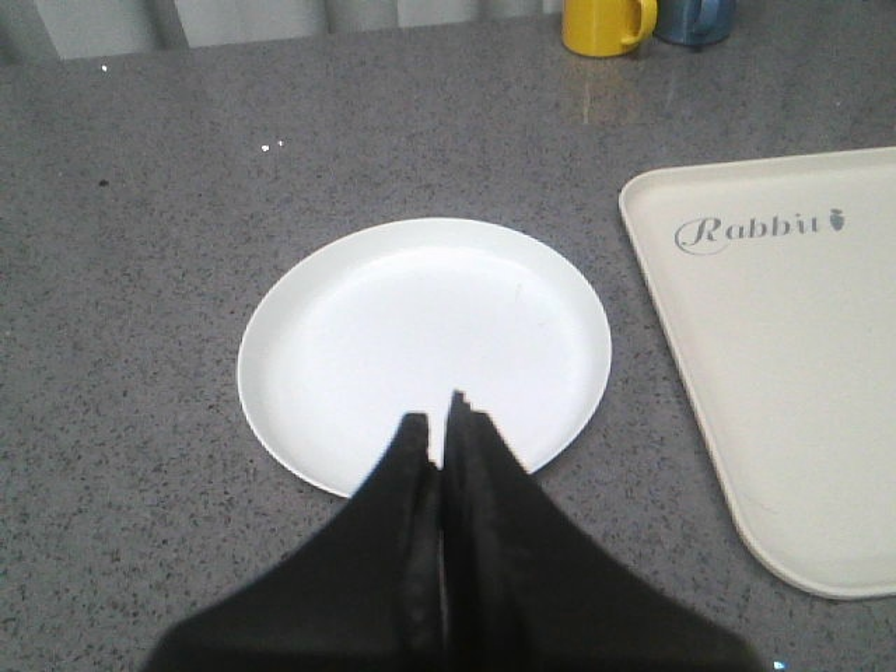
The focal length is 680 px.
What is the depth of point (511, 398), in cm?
33.8
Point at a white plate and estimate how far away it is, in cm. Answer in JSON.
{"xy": [406, 314], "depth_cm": 38.3}
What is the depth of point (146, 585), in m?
0.286
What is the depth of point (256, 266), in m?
0.423
